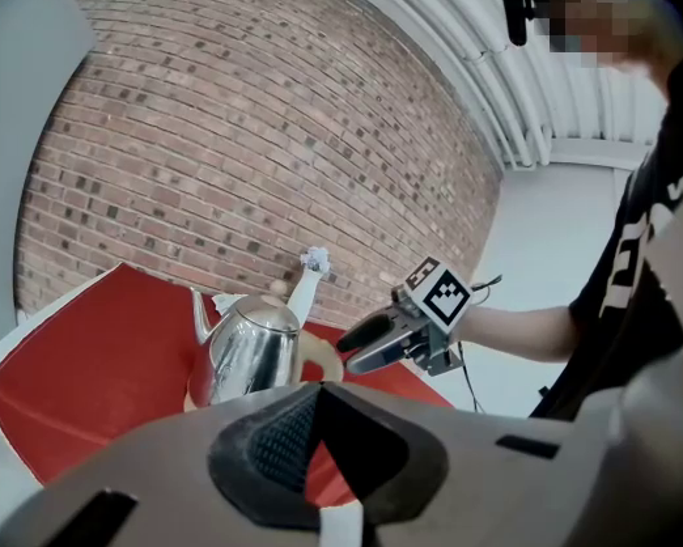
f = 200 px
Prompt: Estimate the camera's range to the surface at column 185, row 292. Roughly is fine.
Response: 56 centimetres or so.

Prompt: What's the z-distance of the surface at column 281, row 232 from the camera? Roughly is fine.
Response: About 74 centimetres from the camera.

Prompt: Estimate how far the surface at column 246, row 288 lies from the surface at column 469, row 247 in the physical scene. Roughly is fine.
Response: Somewhere around 163 centimetres.

